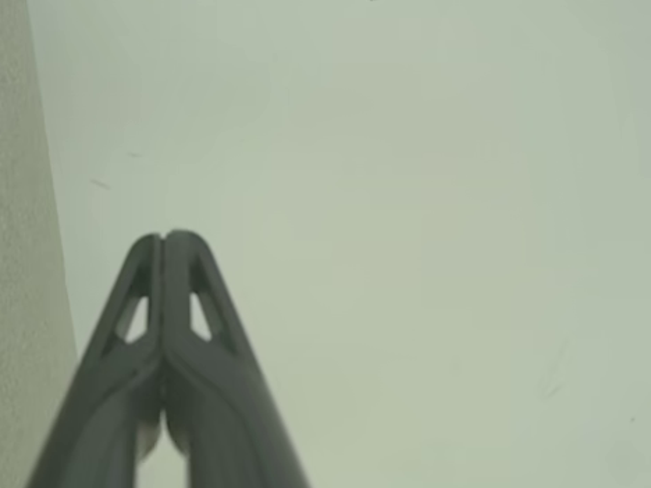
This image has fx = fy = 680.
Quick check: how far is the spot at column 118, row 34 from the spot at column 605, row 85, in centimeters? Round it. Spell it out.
Thirty-five centimetres
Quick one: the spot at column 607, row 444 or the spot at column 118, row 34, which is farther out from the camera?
The spot at column 607, row 444
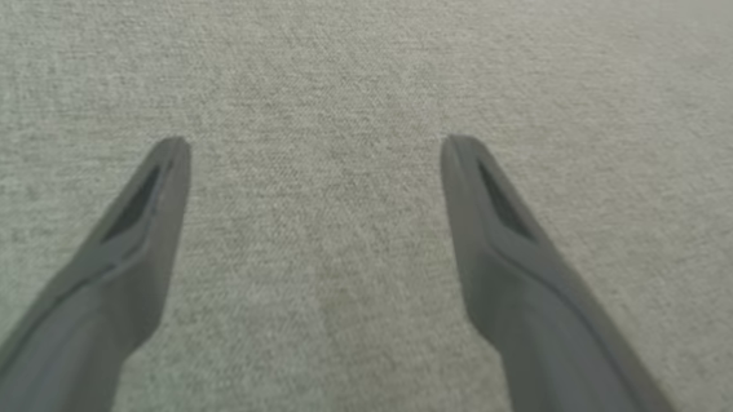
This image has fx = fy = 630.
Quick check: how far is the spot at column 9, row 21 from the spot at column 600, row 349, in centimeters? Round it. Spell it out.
Fifteen centimetres
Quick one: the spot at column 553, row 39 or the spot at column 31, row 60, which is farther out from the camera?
The spot at column 553, row 39
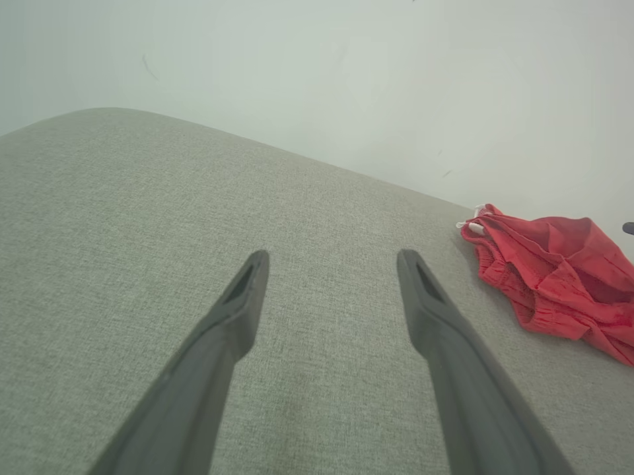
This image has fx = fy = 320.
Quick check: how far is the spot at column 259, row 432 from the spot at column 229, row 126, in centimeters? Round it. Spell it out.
Fifty-seven centimetres
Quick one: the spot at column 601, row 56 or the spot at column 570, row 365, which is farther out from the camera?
The spot at column 601, row 56
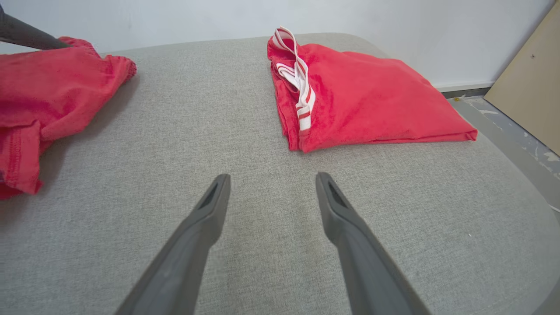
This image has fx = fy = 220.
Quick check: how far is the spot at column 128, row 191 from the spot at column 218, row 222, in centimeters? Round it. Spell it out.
Thirteen centimetres
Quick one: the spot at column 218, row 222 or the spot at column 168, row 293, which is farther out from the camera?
The spot at column 218, row 222
